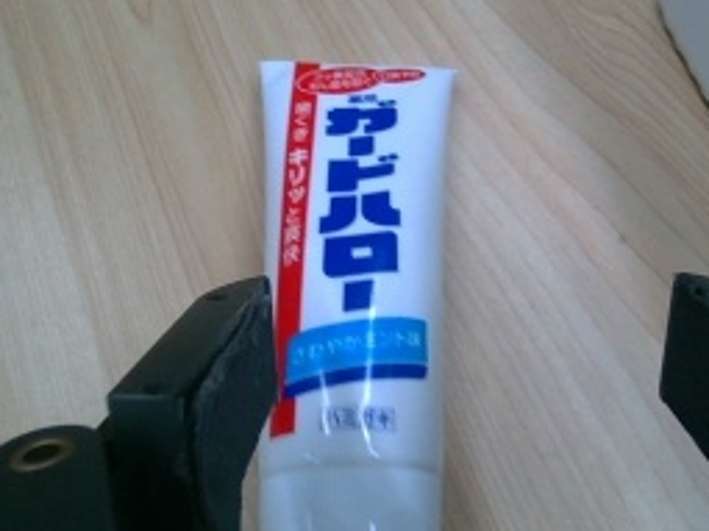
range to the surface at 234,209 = 182 mm
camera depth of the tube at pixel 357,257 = 140 mm
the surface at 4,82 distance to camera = 199 mm
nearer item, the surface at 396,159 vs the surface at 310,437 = the surface at 310,437
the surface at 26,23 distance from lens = 209 mm
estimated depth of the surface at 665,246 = 178 mm
